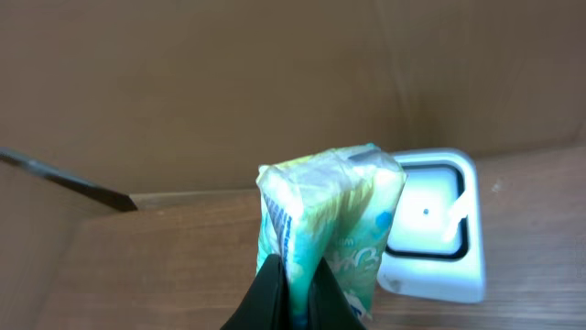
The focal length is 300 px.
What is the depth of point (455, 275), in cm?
24.2
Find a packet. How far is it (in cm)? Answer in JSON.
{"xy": [330, 220], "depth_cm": 8.3}
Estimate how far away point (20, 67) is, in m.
0.312
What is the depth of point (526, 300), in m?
0.260
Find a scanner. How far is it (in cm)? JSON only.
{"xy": [430, 228], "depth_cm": 25.7}
